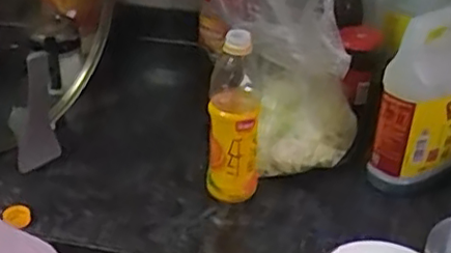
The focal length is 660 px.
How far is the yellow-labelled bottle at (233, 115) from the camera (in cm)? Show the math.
Edges: (236, 29), (230, 203)
Physical size: about 21.2 cm
Apparent size = sqrt((236 - 230)^2 + (203 - 29)^2) = 174 px
Distance from the camera = focal length * physical size / apparent size = 660 * 21.2 / 174 = 80.4 cm
